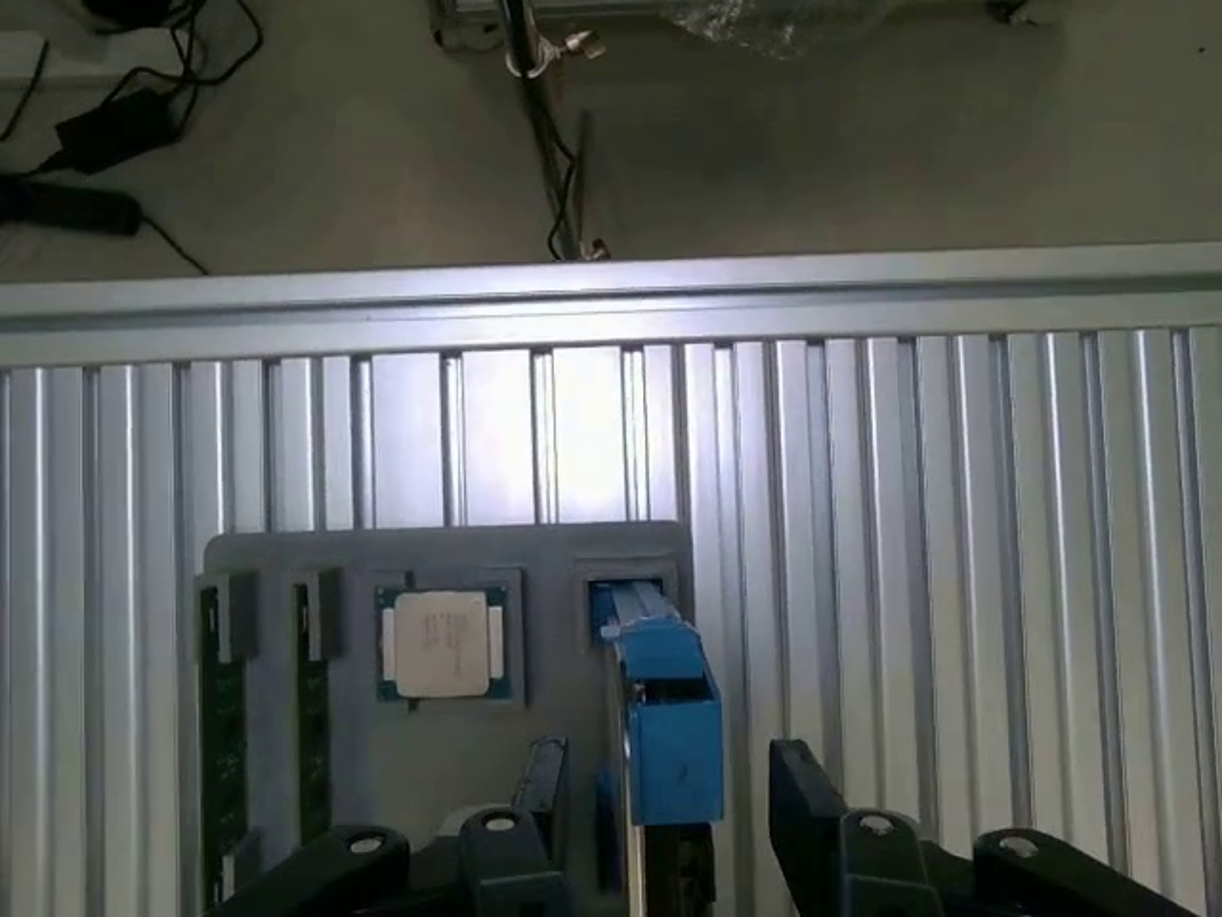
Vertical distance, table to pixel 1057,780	0 mm.
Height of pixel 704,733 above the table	160 mm.
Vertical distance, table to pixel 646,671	163 mm.
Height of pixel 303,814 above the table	31 mm.
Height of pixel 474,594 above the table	22 mm.
